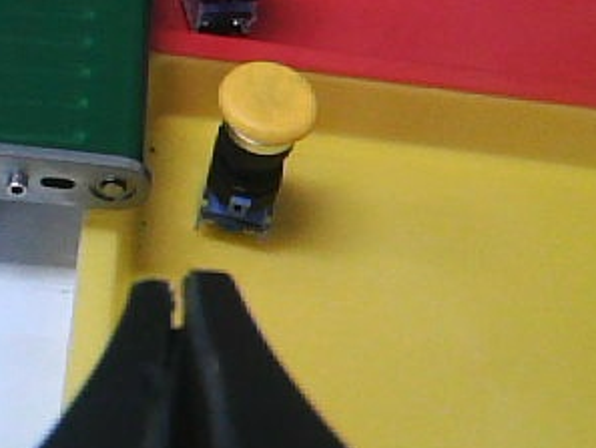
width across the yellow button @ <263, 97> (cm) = 3.6
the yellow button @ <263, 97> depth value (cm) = 36.4
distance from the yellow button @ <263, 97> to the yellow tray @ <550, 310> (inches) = 6.3
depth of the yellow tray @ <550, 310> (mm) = 413
